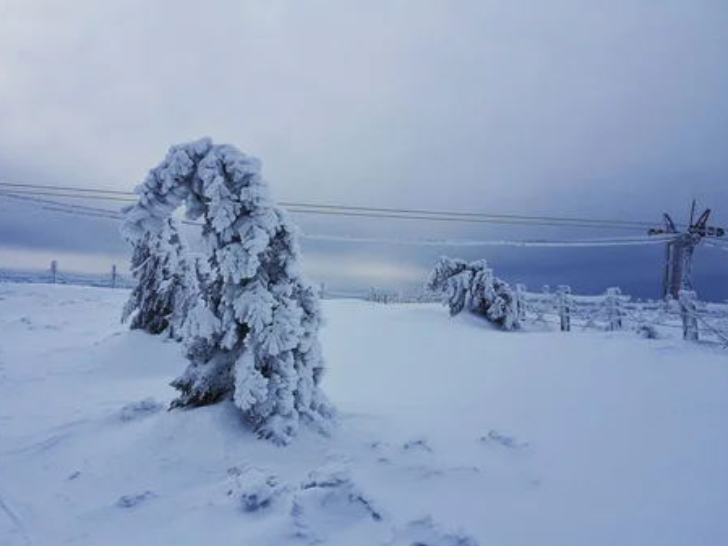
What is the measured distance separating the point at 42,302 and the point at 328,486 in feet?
71.2

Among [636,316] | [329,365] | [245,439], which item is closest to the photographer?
[245,439]

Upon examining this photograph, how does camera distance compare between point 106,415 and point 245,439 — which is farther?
point 106,415

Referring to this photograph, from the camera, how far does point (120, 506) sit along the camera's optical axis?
5.00 meters

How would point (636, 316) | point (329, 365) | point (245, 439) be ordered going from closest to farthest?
1. point (245, 439)
2. point (329, 365)
3. point (636, 316)

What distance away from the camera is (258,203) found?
6572 millimetres

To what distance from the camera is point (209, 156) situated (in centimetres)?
675

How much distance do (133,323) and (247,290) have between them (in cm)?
921

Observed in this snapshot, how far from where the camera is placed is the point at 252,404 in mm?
6299

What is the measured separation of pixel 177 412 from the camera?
669 cm

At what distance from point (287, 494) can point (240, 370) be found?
192 centimetres

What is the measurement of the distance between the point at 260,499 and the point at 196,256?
12.5 feet

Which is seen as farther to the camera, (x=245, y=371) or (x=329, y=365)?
(x=329, y=365)

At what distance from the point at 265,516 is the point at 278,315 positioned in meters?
2.64

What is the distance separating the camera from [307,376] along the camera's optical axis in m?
6.80

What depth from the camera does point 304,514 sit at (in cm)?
453

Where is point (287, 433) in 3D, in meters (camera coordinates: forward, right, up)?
(6.31, -1.04, -2.15)

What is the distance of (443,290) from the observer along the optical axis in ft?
72.9

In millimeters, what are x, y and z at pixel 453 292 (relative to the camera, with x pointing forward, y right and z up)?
(20807, 3765, -837)

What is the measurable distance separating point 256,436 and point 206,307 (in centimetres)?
205

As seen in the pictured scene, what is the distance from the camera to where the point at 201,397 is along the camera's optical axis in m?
6.88

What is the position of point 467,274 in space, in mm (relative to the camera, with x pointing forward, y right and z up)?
(20365, 4285, -69)

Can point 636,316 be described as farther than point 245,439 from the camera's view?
Yes
